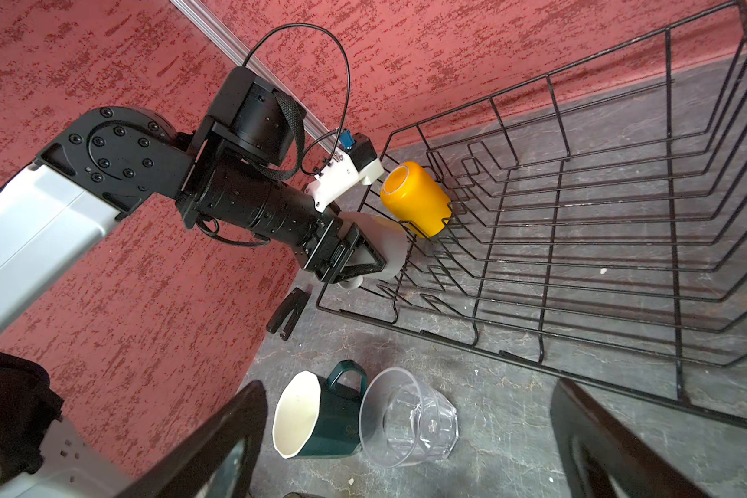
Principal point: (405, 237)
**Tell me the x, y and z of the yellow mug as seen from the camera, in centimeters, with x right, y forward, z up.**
[1.4, 42.6, 4.8]

